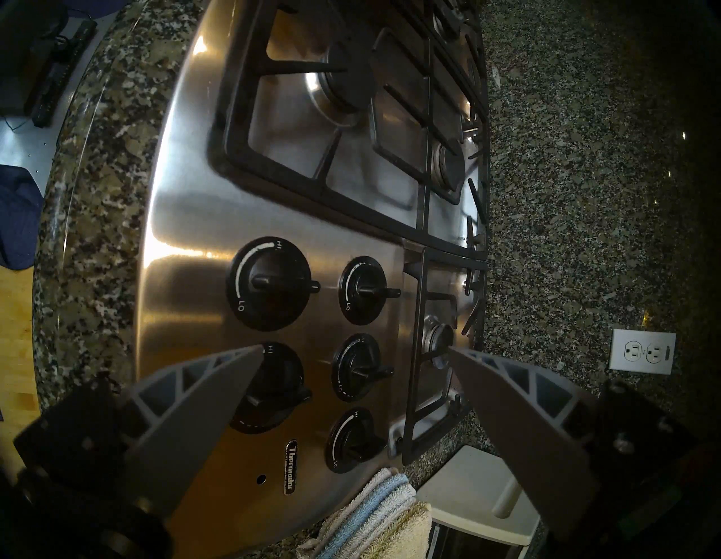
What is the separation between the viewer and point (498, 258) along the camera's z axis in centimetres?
53.6

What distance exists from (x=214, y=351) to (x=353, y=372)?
12.5 centimetres

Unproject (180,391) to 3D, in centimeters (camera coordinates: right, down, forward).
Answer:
(-4.9, 3.3, 7.1)

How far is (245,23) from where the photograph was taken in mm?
168

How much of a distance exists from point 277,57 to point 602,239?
0.545 metres

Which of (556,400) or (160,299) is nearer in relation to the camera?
(556,400)

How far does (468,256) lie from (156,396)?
42.4cm

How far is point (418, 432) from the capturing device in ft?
1.100

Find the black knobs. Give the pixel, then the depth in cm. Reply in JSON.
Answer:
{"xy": [269, 289], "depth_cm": 18.8}

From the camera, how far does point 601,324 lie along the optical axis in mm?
405

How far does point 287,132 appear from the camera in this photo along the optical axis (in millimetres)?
223

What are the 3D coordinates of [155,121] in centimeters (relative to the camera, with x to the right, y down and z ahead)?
(-12.1, -9.3, 14.3)

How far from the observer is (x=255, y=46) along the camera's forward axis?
15.3 cm

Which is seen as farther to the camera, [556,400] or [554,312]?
[554,312]

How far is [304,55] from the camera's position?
0.650 feet

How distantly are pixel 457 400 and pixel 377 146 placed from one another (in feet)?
1.276

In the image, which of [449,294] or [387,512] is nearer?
[387,512]

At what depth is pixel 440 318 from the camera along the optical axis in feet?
1.256
